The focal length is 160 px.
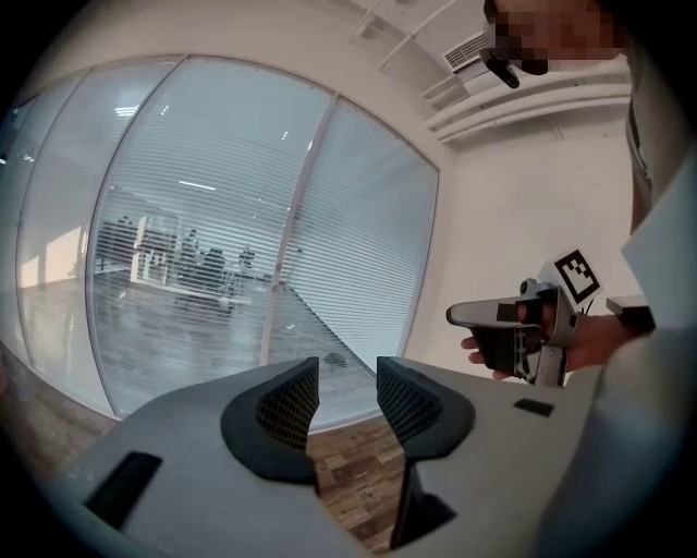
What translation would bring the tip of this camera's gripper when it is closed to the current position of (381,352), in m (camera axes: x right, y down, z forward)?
(0.251, 0.542, 1.116)

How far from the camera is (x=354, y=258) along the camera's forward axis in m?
1.004

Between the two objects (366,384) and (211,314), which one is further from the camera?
(366,384)

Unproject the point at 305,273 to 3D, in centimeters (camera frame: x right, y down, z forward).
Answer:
(-23.5, -2.5, 87.1)

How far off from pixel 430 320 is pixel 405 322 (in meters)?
0.383

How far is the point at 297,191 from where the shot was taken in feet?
2.519

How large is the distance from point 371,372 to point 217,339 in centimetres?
110.6

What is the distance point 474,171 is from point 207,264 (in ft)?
7.602

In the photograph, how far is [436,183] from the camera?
4.301ft

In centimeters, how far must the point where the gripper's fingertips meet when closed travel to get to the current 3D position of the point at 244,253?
79.3

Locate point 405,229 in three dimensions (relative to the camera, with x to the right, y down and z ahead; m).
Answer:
(0.427, -0.364, 1.178)

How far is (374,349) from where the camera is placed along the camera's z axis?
1.180 m

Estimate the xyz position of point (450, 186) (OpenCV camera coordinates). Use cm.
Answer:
(104.1, -93.4, 141.3)

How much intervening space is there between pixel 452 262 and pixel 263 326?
5.372ft

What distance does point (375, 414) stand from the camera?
1324 millimetres

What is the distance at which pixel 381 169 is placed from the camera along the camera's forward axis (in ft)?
3.342

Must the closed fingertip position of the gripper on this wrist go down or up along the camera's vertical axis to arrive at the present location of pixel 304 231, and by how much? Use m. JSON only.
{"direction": "up", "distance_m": 0.298}

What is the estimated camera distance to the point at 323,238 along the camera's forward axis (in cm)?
89.8

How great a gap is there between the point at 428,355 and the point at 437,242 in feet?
3.617

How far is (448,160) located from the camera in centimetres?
136.5

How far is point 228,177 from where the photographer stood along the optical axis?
61.0cm

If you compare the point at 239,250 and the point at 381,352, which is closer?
the point at 239,250

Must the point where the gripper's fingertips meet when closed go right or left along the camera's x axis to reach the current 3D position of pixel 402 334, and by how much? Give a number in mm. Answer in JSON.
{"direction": "right", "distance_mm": 443}

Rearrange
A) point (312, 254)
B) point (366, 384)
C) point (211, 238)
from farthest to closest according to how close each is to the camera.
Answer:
point (366, 384), point (312, 254), point (211, 238)

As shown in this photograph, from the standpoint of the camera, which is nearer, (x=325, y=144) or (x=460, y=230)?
(x=325, y=144)

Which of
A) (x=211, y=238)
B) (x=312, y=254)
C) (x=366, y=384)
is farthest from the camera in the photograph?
(x=366, y=384)

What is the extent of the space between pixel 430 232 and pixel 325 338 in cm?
120.6
